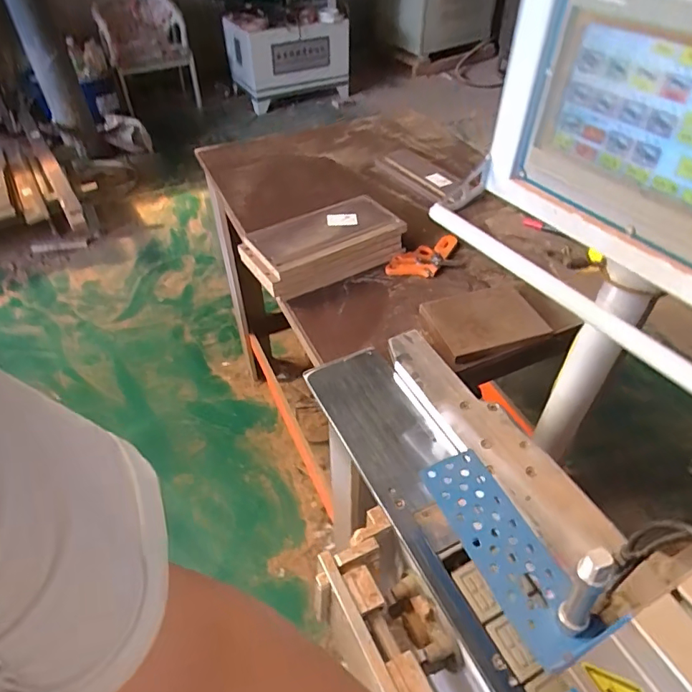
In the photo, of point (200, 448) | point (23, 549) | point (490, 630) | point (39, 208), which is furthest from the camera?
point (39, 208)

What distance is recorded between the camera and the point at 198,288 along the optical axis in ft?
7.182

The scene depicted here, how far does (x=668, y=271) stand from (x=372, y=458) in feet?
1.387

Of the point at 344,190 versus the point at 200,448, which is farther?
the point at 200,448

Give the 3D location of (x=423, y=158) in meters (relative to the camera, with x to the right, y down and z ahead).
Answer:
(0.220, -0.531, 1.412)

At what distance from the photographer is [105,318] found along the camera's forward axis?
88.13 inches

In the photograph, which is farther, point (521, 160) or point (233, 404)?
point (233, 404)

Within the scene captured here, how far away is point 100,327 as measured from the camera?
2176 millimetres

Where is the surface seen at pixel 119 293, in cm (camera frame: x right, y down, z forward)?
(-100.7, -23.5, 222.1)

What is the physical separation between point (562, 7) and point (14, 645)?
71.7cm

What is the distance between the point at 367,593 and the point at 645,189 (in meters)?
0.559

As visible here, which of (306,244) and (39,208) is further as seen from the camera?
(39,208)

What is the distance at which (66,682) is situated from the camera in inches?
9.51

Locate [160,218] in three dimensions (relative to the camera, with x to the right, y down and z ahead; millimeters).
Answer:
(-971, -670, 2612)

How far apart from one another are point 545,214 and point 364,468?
0.415 meters

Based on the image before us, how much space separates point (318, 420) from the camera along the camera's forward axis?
1.767m

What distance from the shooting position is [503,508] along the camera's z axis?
0.566 meters

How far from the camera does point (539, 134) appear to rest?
0.626 m

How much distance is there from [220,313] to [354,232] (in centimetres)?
123.8

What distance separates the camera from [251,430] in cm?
173.7

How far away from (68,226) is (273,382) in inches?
56.12

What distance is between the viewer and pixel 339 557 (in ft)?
2.101

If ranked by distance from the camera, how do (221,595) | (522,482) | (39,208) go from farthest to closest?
1. (39,208)
2. (522,482)
3. (221,595)
